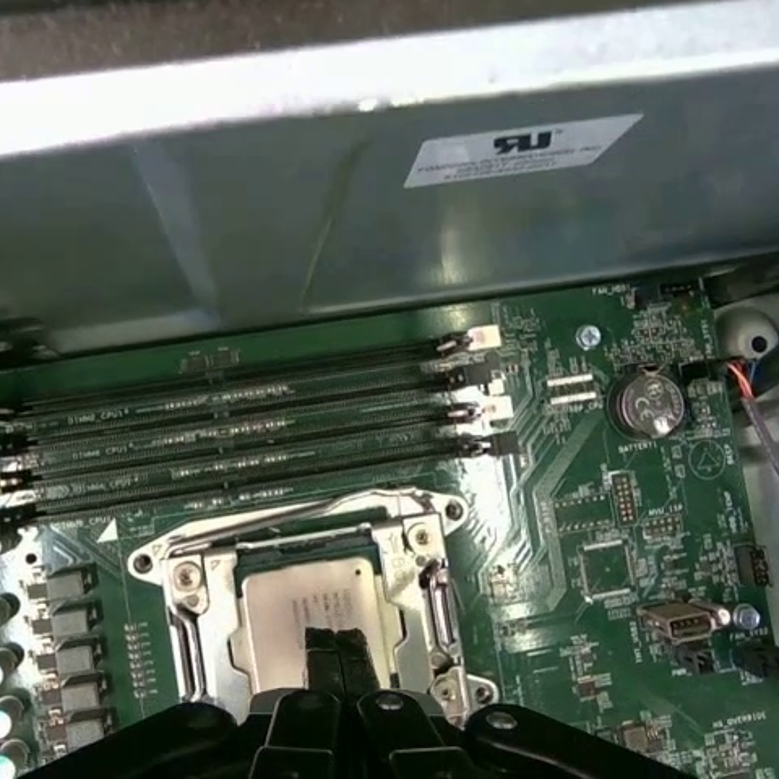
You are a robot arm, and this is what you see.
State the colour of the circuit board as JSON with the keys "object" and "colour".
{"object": "circuit board", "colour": "green"}
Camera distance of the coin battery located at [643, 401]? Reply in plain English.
The coin battery located at [643, 401] sits about 19.7 centimeters away.
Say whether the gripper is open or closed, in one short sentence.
The gripper is closed.
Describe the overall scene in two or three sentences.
A black gripper is positioned over a computer circuit board inside a metal enclosure. The board has a processor in a metal socket frame, a row of long memory slots, a round coin battery and many small components. A white label is stuck to the metal wall behind the board.
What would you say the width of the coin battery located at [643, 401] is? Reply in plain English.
It's about 2.4 centimeters across.
